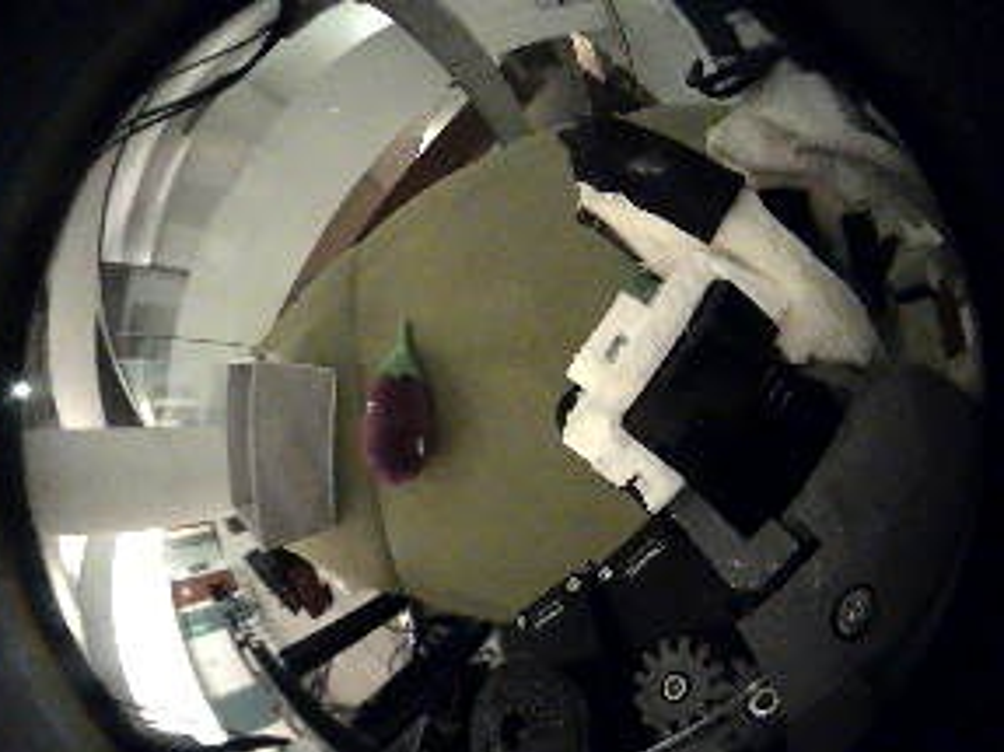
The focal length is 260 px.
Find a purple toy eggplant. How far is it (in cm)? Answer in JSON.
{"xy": [400, 407], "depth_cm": 28.3}
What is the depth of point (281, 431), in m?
0.354
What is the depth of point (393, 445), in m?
0.274
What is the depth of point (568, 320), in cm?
28.5
